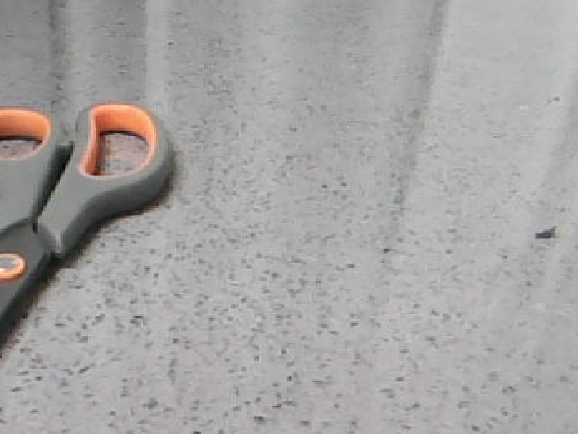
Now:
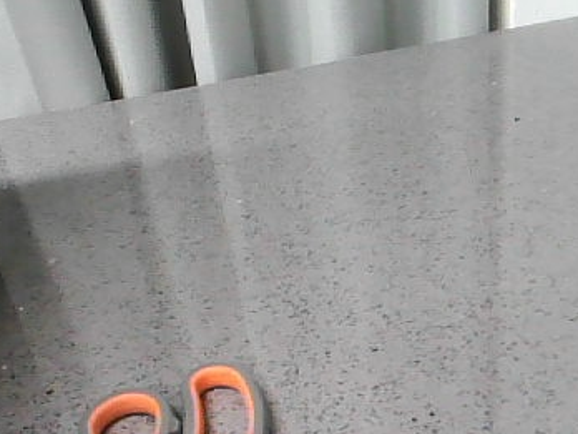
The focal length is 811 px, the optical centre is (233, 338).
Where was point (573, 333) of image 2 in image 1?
[496, 146]
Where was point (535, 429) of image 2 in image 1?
[446, 209]
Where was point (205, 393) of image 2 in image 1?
[104, 133]
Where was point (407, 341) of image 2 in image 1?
[328, 129]
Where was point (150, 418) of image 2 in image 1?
[38, 141]
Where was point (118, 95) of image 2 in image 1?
out of view
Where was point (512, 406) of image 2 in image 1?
[426, 189]
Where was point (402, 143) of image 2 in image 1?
out of view
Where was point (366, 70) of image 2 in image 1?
out of view
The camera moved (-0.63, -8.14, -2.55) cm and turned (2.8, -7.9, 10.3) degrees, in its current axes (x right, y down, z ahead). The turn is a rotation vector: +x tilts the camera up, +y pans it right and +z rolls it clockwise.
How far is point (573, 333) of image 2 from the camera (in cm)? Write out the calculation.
Same point in image 1: (496, 146)
Lens distortion: small
With the camera's turn undone = (496, 146) rotated by (-2.8, 7.9, -10.3) degrees = (584, 122)
Shift in y = 122 - 333 = -211 px
Pixels from centre = 122 - 338 = -216 px
Depth = (focal length * move down - pixels from centre * move ahead) / shift = (811 * (-8.14) - (-216) * (-2.55)) / (-211) = (-6601.54 - 550.8) / (-211) = -7152.34 / (-211) = 33.9 cm
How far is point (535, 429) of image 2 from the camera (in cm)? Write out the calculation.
Same point in image 1: (446, 209)
Lens distortion: small
With the camera's turn undone = (446, 209) rotated by (-2.8, 7.9, -10.3) degrees = (543, 197)
Shift in y = 197 - 429 = -232 px
Pixels from centre = 197 - 338 = -141 px
Depth = (focal length * move down - pixels from centre * move ahead) / shift = (811 * (-8.14) - (-141) * (-2.55)) / (-232) = (-6601.54 - 359.55) / (-232) = -6961.09 / (-232) = 30.0 cm
